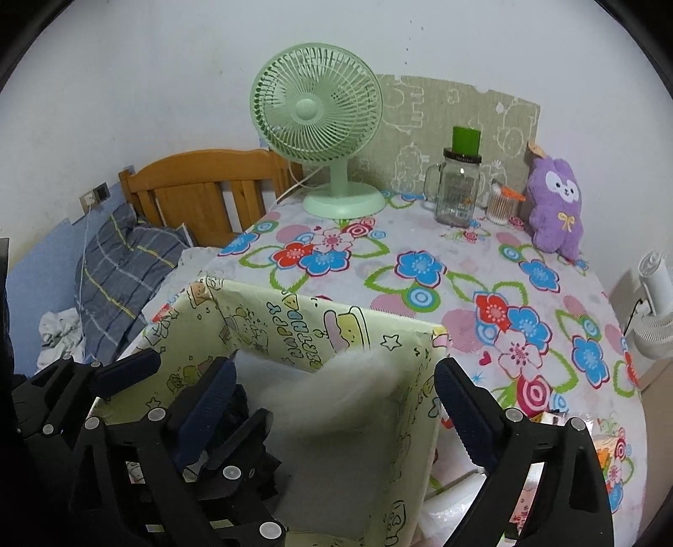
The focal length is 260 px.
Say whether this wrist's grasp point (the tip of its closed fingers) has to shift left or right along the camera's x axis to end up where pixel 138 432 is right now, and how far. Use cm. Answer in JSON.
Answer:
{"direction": "left", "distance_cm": 6.2}

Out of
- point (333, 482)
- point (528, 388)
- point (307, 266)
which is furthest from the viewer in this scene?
point (307, 266)

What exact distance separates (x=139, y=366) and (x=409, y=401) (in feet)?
0.596

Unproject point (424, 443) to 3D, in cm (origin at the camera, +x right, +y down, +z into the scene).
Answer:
(4.4, 7.5, 10.4)

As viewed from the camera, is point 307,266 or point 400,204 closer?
point 307,266

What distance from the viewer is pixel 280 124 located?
34.6 cm

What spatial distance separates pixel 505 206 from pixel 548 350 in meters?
0.330

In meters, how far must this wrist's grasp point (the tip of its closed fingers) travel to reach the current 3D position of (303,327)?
0.062

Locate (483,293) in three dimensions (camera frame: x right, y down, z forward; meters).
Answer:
(0.200, 0.006, 0.308)

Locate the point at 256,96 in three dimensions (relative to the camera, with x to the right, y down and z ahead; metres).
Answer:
(-0.128, -0.316, 0.328)

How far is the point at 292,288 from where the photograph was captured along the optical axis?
33.4 centimetres

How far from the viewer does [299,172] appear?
627 mm

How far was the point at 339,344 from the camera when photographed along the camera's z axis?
0.593 feet

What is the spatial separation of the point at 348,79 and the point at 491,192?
36.2 centimetres

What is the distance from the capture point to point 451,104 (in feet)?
1.323

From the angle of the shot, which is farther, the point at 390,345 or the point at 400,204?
the point at 400,204

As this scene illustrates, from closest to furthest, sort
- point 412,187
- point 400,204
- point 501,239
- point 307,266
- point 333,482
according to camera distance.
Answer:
point 333,482 < point 307,266 < point 501,239 < point 400,204 < point 412,187

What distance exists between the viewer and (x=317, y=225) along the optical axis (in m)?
0.460

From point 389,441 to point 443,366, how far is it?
4.57 inches

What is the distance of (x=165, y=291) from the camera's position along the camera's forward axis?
1.537 ft

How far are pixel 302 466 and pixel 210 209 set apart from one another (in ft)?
2.745

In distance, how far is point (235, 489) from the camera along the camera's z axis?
0.064 meters

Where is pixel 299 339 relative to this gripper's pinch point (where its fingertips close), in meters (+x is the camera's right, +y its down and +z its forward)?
(-0.027, 0.002, 0.065)

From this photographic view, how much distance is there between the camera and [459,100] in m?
0.389

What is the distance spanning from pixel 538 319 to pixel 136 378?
16.55 inches

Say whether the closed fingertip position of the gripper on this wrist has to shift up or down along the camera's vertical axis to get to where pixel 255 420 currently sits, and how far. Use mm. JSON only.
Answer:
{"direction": "down", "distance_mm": 26}

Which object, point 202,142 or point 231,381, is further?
point 202,142
